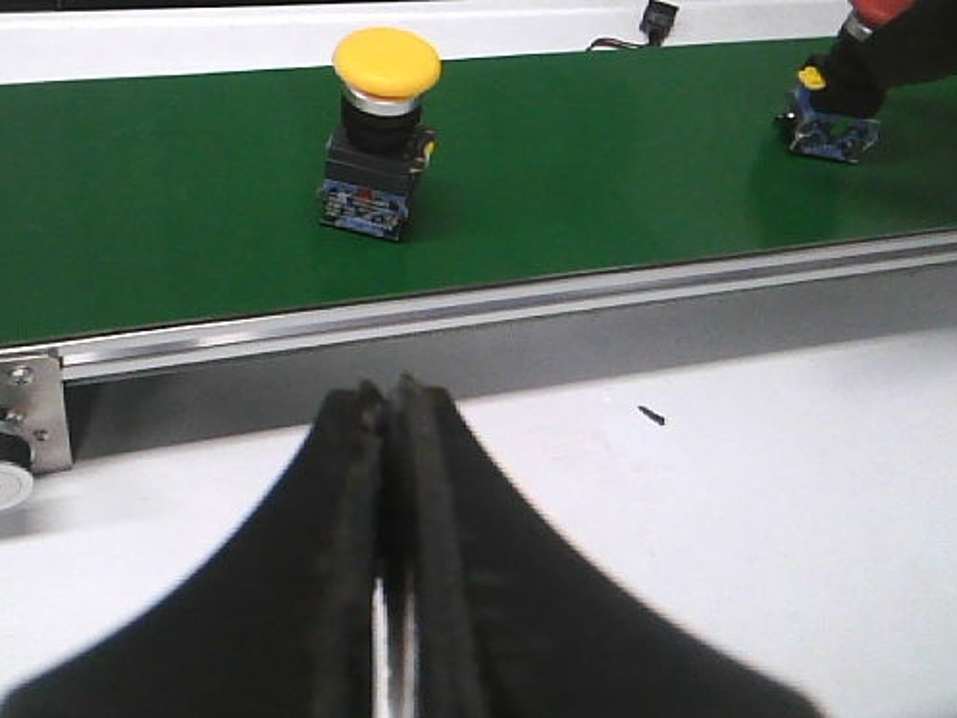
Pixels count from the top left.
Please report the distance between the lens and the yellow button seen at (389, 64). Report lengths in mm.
316 mm or so.
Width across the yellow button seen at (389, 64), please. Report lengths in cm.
Looks like 3.6 cm.
